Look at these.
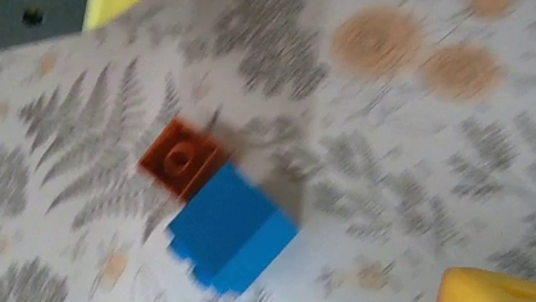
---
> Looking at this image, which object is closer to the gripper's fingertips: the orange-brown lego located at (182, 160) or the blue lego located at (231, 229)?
blue lego
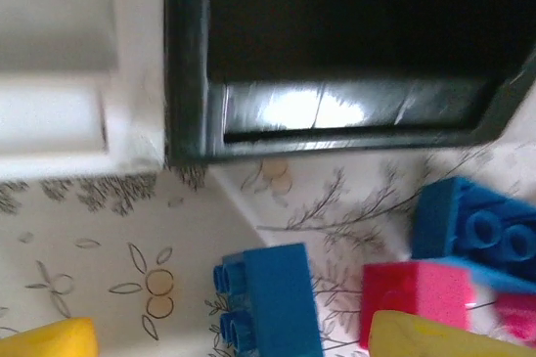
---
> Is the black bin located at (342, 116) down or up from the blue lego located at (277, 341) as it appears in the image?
up
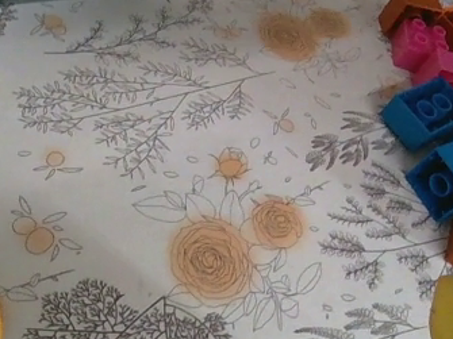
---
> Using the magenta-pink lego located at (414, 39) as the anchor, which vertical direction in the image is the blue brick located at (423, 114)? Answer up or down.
down
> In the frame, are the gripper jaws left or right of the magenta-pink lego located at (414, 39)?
left
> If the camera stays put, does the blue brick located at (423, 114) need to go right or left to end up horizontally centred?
left
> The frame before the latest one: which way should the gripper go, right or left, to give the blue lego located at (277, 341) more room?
left
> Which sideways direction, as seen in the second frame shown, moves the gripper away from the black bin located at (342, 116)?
left
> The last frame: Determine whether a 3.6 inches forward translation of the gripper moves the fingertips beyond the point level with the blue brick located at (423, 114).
no
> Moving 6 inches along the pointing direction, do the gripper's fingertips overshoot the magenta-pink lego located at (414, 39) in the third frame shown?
no
